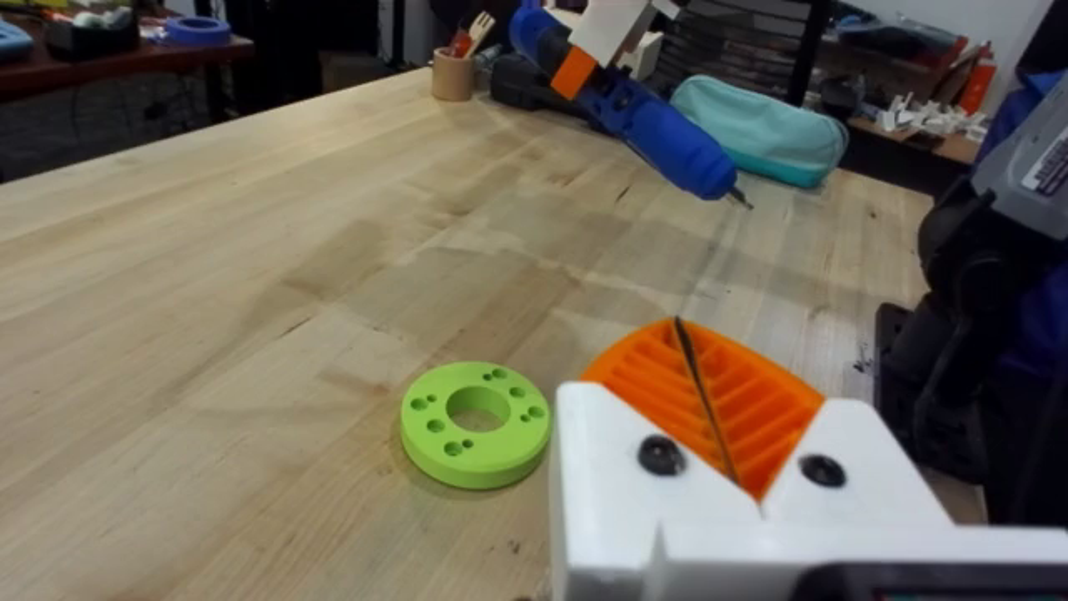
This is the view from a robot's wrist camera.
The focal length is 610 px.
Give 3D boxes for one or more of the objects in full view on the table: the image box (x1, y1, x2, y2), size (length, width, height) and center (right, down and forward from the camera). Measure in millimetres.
1. green round disc: [400, 362, 551, 489], [82, 79, 20], [-34, 74, 351] mm

